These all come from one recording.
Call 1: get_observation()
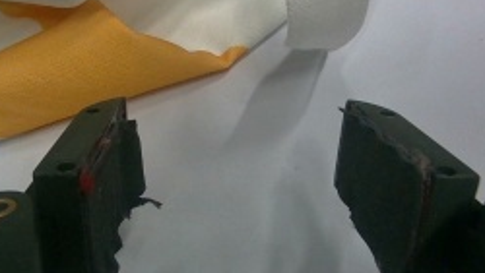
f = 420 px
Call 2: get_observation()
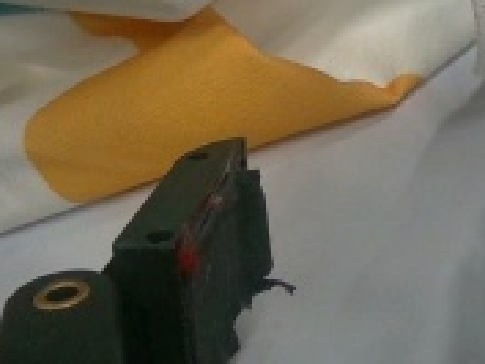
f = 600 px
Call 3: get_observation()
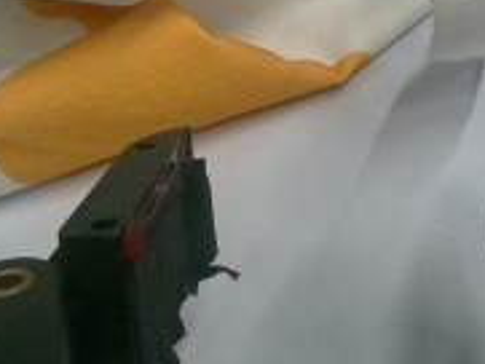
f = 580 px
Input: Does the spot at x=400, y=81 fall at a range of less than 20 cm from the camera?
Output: yes
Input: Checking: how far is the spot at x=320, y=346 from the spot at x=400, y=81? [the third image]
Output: 7.8 cm
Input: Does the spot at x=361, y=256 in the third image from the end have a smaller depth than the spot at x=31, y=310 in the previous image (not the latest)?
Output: no
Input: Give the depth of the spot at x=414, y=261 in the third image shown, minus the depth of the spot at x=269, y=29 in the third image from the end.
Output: -4.6 cm
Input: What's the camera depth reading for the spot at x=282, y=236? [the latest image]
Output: 13.4 cm
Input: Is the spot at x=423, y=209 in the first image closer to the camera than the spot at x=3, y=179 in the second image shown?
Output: yes
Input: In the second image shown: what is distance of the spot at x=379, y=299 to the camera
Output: 12.6 cm
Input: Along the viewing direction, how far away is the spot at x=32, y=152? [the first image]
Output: 13.8 cm
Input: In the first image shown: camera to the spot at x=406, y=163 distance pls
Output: 7.7 cm
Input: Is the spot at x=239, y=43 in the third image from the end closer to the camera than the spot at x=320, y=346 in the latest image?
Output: no
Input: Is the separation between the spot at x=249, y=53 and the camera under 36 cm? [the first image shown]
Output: yes
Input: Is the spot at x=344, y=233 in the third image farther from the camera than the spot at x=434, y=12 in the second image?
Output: no
